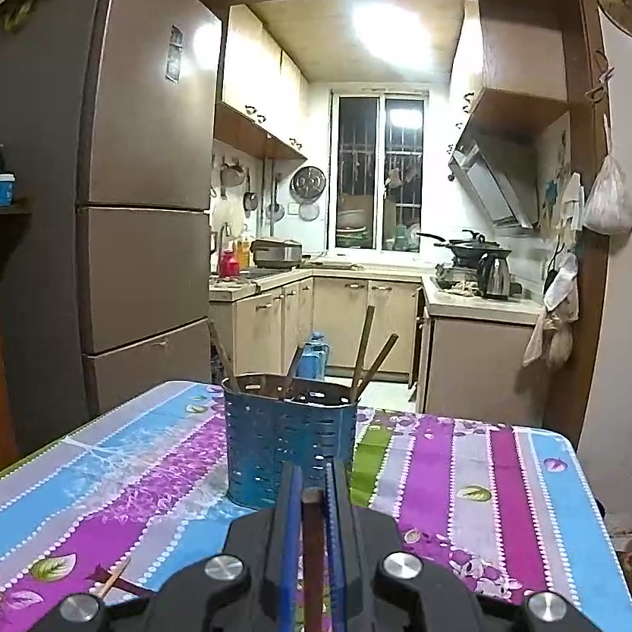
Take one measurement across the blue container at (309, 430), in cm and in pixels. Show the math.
Real size ≈ 14.5 cm
Edge pixels: (227, 441), (354, 441)
Apparent size = 354 - 227 = 127 px
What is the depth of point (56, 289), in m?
1.014
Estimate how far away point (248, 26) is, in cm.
202.5
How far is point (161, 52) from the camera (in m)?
1.020
